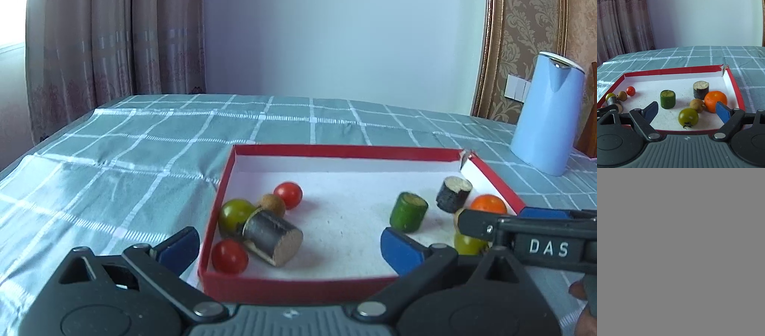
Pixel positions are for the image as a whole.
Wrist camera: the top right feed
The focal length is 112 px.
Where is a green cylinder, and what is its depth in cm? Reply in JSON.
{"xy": [667, 99], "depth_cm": 21.4}
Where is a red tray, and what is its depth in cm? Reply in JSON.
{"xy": [735, 85], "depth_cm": 21.8}
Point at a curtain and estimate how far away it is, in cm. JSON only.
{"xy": [606, 21], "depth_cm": 68.1}
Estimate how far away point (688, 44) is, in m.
1.17
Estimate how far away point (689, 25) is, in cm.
105.5
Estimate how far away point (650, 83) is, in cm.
31.3
